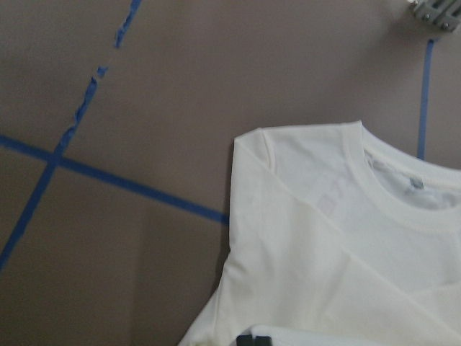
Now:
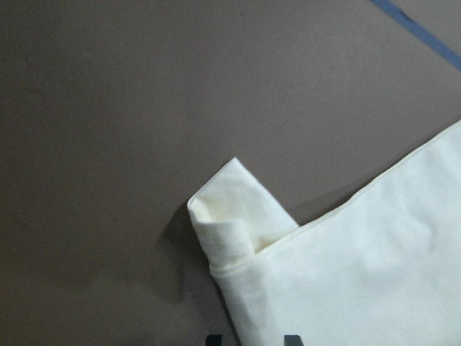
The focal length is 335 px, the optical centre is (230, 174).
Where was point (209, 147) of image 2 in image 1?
out of view
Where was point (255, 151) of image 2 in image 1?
out of view
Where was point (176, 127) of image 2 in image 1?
out of view
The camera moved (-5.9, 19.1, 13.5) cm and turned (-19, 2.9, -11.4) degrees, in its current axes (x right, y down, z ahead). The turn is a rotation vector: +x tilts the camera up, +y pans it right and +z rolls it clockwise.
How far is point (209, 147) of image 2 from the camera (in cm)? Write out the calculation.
Match in image 1: out of view, so can't triangulate
Estimated depth ≈ 18.6 cm
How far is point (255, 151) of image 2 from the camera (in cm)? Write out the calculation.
Match in image 1: out of view, so can't triangulate
Estimated depth ≈ 19.3 cm
